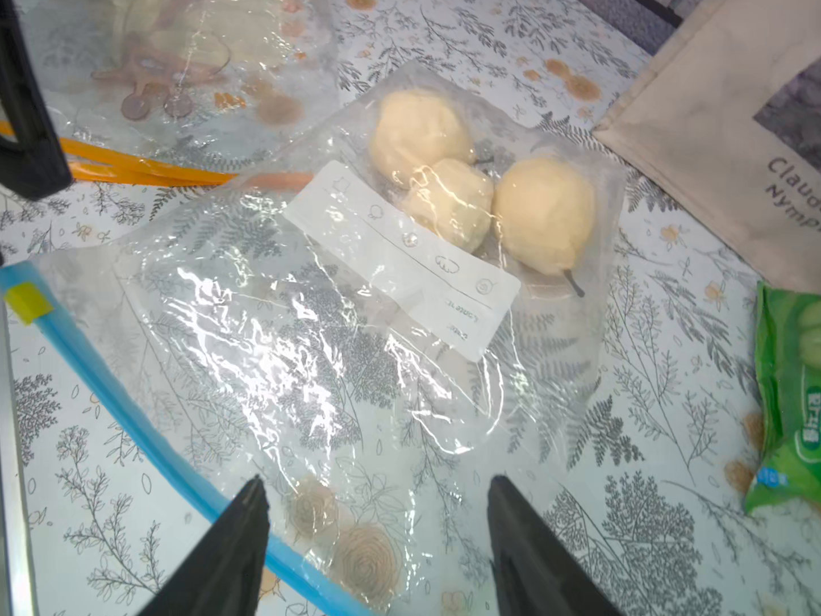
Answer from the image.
Tell the distance of the fingers tips to the white label located at (400, 258). In cm, please. Digits only.
22.2

